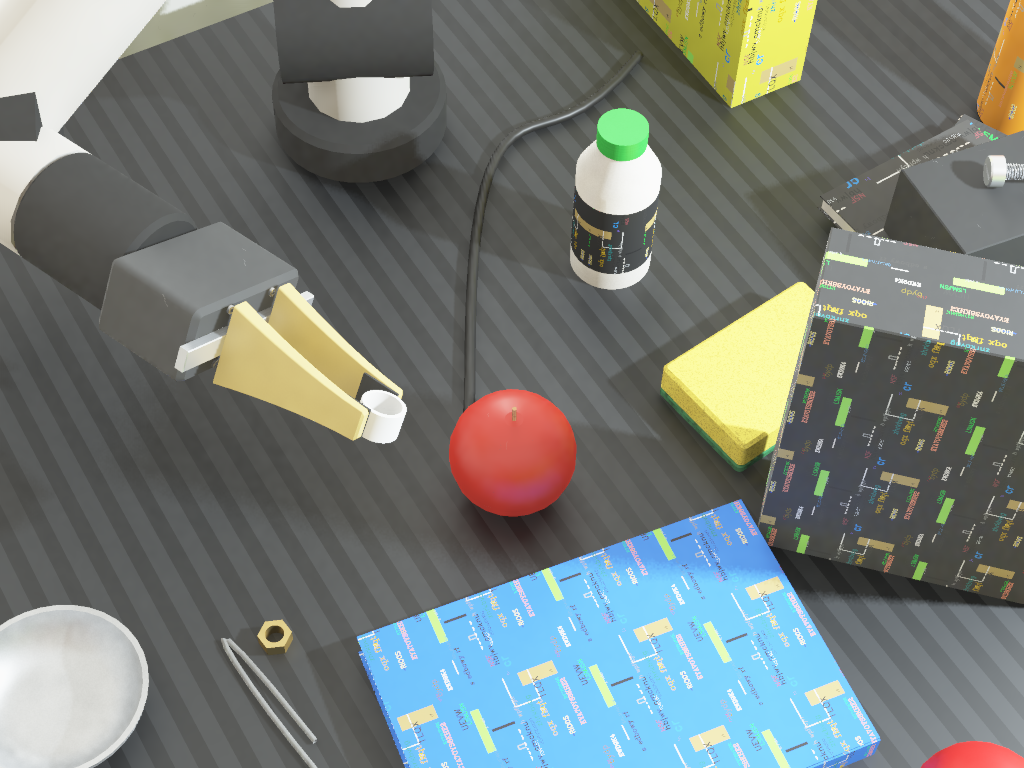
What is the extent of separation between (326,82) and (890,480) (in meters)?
0.442

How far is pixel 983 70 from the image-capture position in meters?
1.195

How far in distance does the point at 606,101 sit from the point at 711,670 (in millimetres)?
439

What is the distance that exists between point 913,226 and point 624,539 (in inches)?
10.52

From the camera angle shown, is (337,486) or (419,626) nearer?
(419,626)

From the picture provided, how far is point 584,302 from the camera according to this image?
1066 mm

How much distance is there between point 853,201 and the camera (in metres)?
1.090

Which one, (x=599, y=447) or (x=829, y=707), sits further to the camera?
(x=599, y=447)

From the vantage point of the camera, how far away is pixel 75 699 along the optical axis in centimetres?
89.7

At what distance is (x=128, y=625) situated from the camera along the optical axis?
928 millimetres

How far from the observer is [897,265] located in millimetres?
819

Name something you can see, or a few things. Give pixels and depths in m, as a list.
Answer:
- nut (272, 629): 0.923 m
- sponge (742, 378): 1.000 m

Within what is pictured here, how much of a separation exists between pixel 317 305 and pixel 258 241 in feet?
0.216

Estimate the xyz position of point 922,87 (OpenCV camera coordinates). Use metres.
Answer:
(0.284, -0.205, 1.184)

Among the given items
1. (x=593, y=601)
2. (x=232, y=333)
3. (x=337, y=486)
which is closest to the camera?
(x=232, y=333)

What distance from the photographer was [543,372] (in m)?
1.034

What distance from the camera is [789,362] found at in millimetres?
1008

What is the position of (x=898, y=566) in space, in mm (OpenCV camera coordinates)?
(214, 101, 948)
